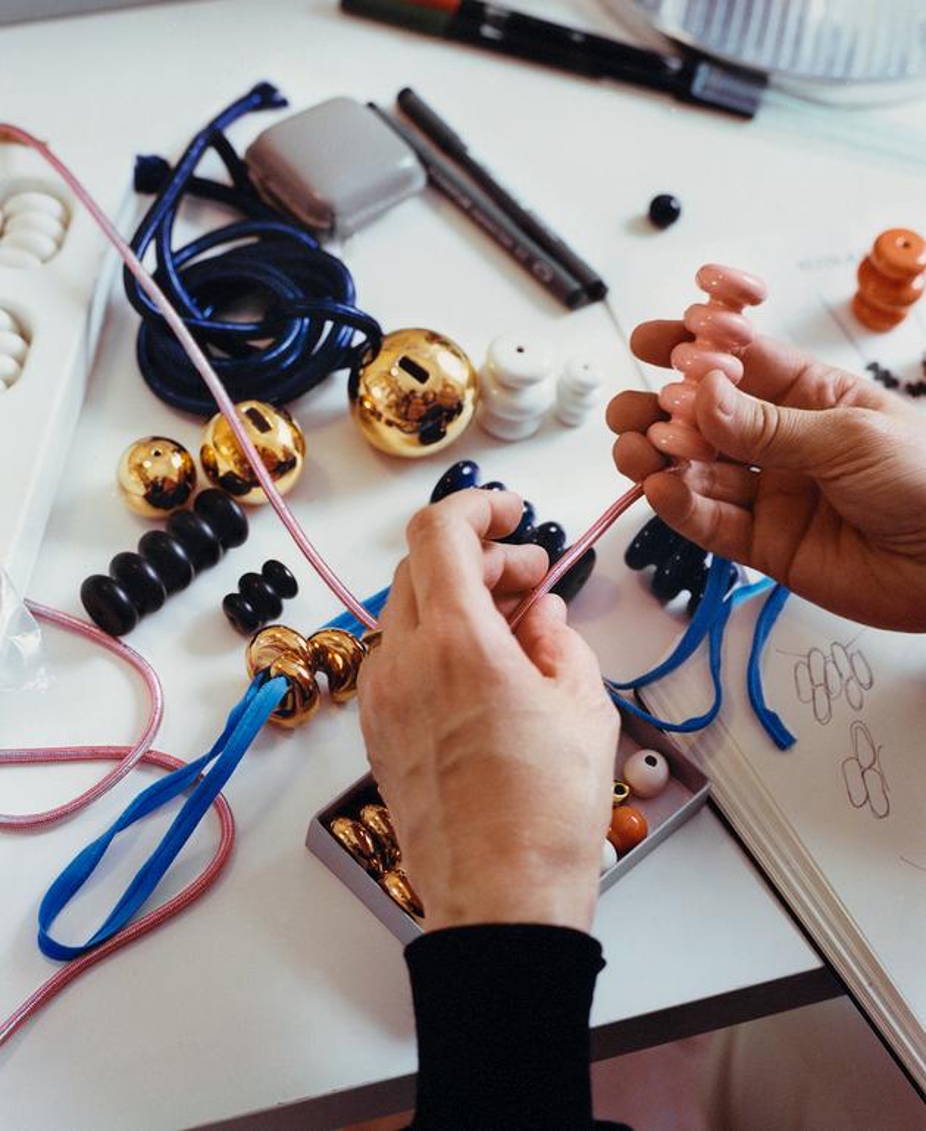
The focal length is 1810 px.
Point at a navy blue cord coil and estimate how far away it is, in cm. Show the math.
Pixel: (244, 282)
Endpoints: (191, 141), (282, 403)
Size in the image = sqrt((282 - 191)^2 + (403 - 141)^2) = 277 px
Actual size ≈ 14.1 cm
Distance = focal length * actual size / size in the image = 1810 * 14.1 / 277 = 92.1 cm
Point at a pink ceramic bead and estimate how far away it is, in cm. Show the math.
Pixel: (706, 356)
Endpoints: (670, 454), (737, 269)
Size in the image = sqrt((737 - 670)^2 + (454 - 269)^2) = 197 px
Actual size ≈ 8.4 cm
Distance = focal length * actual size / size in the image = 1810 * 8.4 / 197 = 77.2 cm
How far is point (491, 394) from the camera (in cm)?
89.5
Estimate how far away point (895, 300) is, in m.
0.980
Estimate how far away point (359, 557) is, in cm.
86.8
